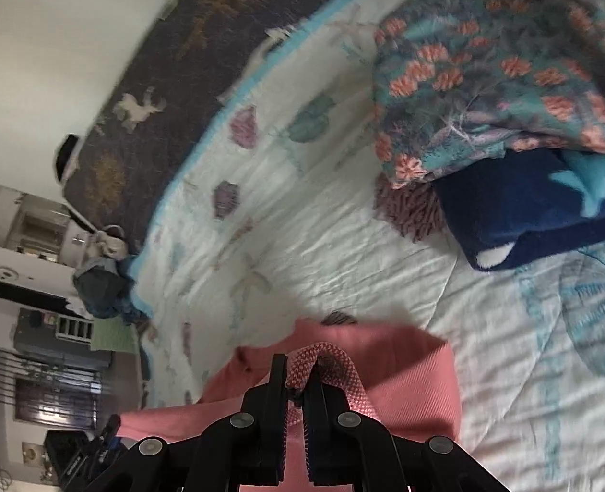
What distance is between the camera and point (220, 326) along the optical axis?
43.9cm

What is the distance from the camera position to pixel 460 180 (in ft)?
0.495

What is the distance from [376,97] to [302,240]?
0.214 m

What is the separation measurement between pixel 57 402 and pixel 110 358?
1.367m

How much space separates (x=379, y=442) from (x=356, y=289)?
21.7 centimetres

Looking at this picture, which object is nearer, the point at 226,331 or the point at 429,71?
the point at 429,71

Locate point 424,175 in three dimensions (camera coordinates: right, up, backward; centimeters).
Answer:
(6.8, 4.1, -15.4)

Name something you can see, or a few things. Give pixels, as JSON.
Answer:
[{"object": "folded clothes", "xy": [534, 107]}]

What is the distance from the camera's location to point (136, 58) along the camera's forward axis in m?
0.768

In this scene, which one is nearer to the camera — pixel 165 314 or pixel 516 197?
pixel 516 197

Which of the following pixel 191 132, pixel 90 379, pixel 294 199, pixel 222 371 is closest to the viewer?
pixel 222 371

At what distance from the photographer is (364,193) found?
31.5 centimetres

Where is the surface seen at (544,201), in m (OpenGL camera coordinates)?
(0.131, 0.030, -0.120)

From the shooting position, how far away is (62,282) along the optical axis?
2309mm

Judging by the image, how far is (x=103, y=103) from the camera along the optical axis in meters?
0.888

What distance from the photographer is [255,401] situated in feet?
0.290

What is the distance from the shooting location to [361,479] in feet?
0.173

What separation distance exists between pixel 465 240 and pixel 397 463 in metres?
0.155
